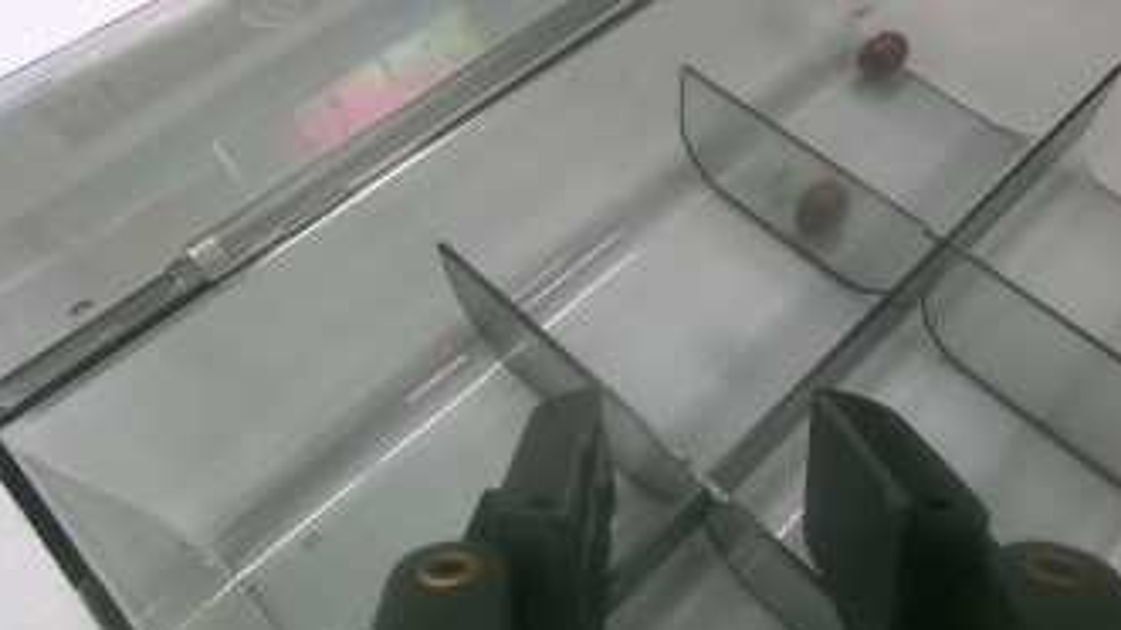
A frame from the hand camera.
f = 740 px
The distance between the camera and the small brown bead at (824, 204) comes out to 13.6 centimeters.
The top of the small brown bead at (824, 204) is 1.9 centimeters above the table.
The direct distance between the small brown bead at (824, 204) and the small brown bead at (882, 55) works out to 5.9 centimeters.
